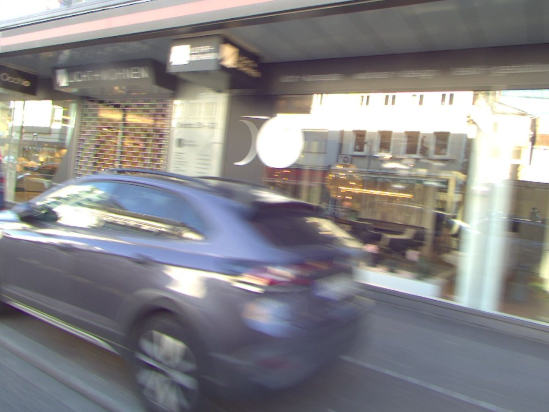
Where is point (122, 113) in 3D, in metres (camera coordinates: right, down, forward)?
(-4.00, -2.34, 11.22)

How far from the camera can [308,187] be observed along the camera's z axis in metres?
11.9

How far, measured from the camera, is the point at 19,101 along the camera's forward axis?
1194cm

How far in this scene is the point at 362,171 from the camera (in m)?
12.4

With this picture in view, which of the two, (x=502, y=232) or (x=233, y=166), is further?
(x=233, y=166)

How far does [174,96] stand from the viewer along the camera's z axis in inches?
336

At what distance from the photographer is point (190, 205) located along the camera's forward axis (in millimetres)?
2929

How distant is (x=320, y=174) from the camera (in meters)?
12.8

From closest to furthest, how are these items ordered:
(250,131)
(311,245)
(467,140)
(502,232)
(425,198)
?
(311,245) < (502,232) < (250,131) < (467,140) < (425,198)

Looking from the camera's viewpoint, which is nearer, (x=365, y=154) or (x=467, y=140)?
(x=467, y=140)

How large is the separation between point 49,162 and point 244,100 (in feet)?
46.5

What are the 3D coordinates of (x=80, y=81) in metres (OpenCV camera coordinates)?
(-4.21, -2.60, 9.28)

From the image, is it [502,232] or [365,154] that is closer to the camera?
[502,232]

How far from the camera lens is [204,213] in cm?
278

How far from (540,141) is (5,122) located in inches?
574

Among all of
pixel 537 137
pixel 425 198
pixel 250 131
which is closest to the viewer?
pixel 250 131

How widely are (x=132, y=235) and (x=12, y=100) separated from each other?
11712 millimetres

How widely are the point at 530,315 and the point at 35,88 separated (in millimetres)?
11464

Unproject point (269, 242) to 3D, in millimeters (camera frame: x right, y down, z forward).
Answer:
(-30, 214, 2577)

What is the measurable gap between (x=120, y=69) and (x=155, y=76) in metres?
0.91

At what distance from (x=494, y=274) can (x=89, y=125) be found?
987cm

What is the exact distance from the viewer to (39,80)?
1141cm

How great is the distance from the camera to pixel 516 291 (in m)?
6.84
